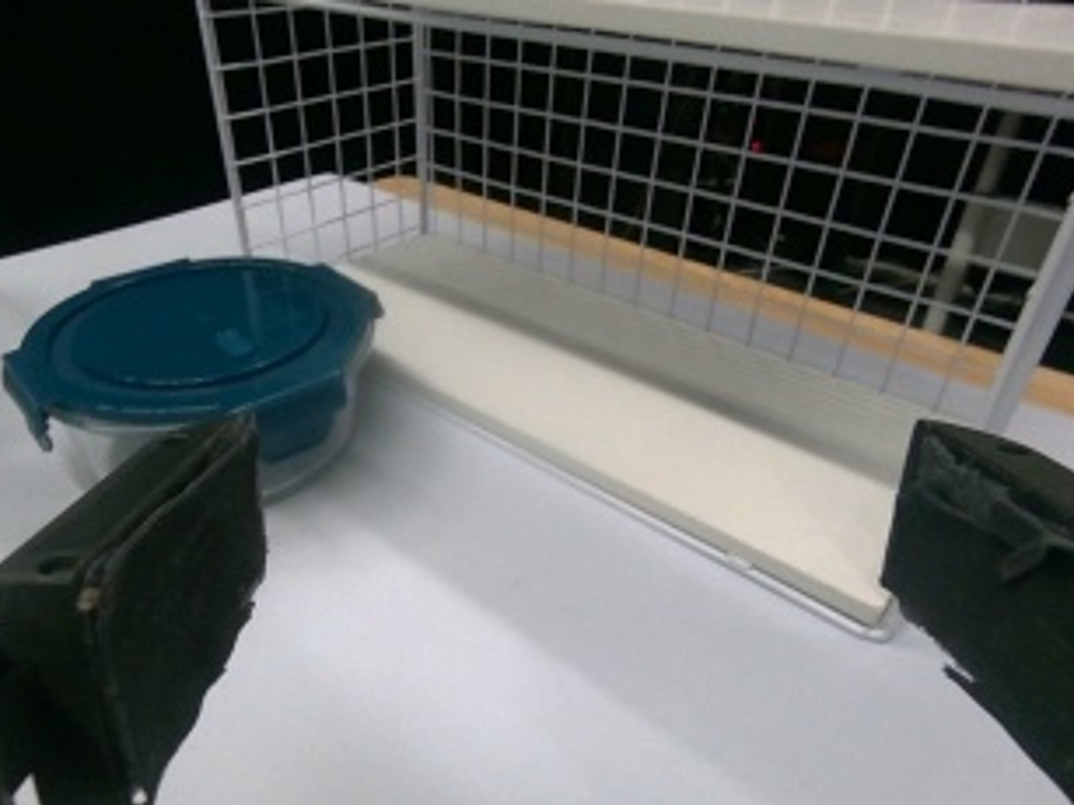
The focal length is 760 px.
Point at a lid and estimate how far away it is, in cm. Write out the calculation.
Pixel: (187, 341)
Opposite edges: (6, 367), (370, 319)
Apparent size = √((370 − 6)² + (367 − 319)²) = 367 px
True size ≈ 14.6 cm
Depth = focal length × true size ÷ apparent size = 760 × 14.6 ÷ 367 = 30.2 cm
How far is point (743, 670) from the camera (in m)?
0.270
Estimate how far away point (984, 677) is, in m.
0.078
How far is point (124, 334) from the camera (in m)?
0.324
